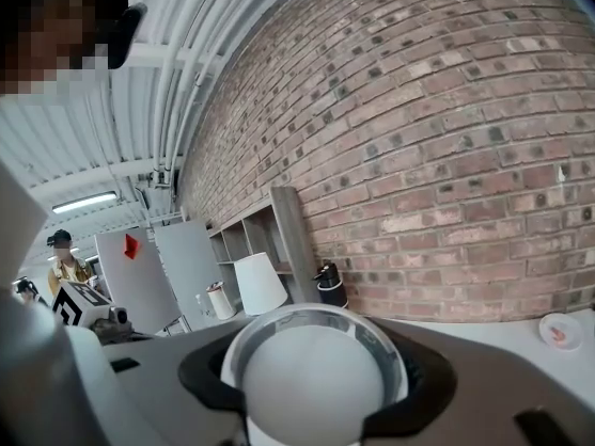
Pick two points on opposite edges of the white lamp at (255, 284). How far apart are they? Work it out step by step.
Real size ≈ 13.6 cm
Endpoints: (239, 291), (278, 276)
Size in the image = sqrt((278 - 239)^2 + (291 - 276)^2) = 42 px
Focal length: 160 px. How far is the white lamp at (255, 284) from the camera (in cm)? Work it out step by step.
Distance = focal length * real size / size in the image = 160 * 13.6 / 42 = 51.8 cm
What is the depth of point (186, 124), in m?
1.177
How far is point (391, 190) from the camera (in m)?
0.428
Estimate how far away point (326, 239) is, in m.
0.633
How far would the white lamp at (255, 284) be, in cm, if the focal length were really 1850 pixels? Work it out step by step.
Distance = focal length * real size / size in the image = 1850 * 13.6 / 42 = 599.0 cm
